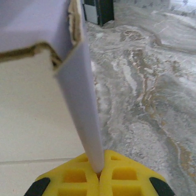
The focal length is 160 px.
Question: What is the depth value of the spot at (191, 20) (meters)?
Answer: 0.34 m

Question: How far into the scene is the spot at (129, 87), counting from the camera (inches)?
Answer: 9 in

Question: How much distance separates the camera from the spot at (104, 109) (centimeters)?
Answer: 21 cm

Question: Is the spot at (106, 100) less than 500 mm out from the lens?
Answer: yes

